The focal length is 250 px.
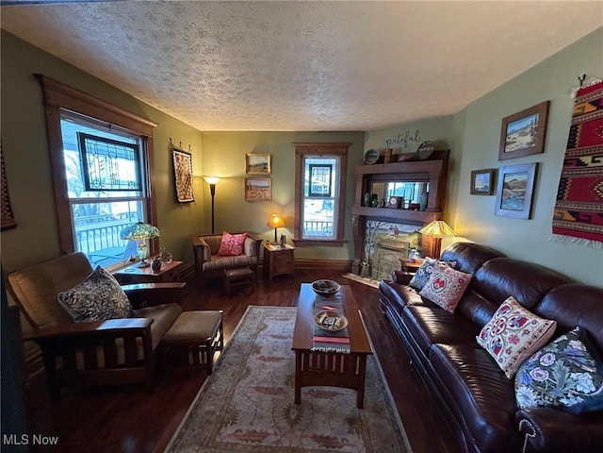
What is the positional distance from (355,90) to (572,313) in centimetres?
243

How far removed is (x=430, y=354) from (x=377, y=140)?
339 centimetres

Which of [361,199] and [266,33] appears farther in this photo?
[361,199]

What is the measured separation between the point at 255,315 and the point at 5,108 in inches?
105

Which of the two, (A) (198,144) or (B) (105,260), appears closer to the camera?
(B) (105,260)

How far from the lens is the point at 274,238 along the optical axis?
468cm

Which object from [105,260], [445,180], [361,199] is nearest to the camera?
[105,260]

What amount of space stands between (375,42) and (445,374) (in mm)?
2240

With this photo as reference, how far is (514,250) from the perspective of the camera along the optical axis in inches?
90.1

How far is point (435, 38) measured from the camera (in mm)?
1682

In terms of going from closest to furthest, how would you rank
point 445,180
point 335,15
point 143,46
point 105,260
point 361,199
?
1. point 335,15
2. point 143,46
3. point 105,260
4. point 445,180
5. point 361,199

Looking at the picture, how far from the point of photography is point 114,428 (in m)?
1.52

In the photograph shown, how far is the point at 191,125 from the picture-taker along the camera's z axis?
13.4ft

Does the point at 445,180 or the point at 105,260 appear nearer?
the point at 105,260

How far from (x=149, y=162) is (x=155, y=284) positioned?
1.67 meters

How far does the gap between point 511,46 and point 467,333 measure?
2.13m

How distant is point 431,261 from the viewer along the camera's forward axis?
2.71 m

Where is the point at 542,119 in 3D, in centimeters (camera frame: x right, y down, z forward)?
(194, -86, 201)

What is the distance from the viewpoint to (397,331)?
8.27 ft

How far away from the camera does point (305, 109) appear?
3189mm

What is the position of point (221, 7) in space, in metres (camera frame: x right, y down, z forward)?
(-0.45, -1.24, 1.42)

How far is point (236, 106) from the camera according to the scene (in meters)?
3.08

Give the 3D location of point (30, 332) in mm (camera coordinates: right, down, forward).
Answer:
(-1724, 675, 1591)
